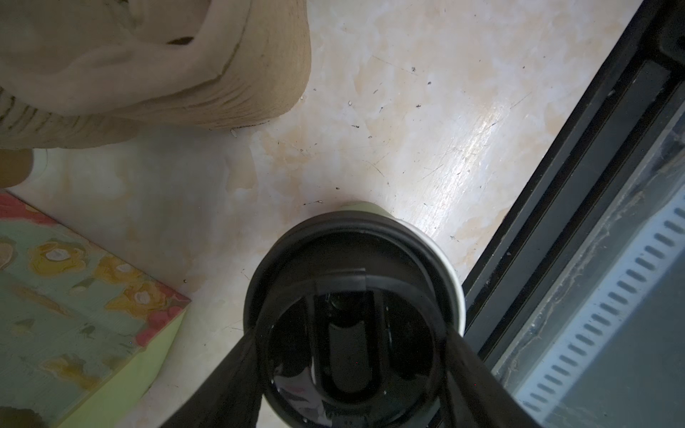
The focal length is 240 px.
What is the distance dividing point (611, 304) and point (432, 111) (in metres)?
0.218

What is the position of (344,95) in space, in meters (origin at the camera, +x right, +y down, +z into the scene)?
(-0.001, -0.082, 0.192)

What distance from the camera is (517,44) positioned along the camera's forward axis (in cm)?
17.8

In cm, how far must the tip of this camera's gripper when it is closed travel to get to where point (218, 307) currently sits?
19.4

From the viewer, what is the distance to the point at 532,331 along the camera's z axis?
0.212m

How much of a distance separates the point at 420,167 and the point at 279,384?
0.548ft

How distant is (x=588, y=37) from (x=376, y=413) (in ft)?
0.864

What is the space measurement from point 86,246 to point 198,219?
11.1cm

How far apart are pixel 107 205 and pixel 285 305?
0.252 meters

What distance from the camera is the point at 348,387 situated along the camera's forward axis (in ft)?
0.280

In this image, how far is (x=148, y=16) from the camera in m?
0.112

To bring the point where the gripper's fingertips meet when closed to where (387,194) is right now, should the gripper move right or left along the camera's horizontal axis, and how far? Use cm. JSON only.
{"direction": "right", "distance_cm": 3.6}

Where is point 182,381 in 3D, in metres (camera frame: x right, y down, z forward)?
(-0.175, 0.177, 0.255)

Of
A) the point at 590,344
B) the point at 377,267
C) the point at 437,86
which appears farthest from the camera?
the point at 590,344

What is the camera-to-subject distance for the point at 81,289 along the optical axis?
193 mm

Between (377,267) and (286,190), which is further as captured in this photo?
(286,190)

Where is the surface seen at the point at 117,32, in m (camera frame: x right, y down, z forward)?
(-0.105, -0.073, 0.109)

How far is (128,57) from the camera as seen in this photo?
0.255 feet

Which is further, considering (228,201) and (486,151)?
(228,201)

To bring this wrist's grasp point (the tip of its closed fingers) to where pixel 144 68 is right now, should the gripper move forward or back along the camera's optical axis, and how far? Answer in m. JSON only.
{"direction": "back", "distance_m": 0.017}

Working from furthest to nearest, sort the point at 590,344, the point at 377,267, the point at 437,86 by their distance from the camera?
the point at 590,344
the point at 437,86
the point at 377,267

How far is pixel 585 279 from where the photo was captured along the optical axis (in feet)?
0.660

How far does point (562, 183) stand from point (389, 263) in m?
0.197

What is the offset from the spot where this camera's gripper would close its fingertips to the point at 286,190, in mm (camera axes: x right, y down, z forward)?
(-51, -62, 115)

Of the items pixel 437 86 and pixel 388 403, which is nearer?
pixel 388 403

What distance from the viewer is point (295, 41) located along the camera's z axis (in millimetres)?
117

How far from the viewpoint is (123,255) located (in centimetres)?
23.2
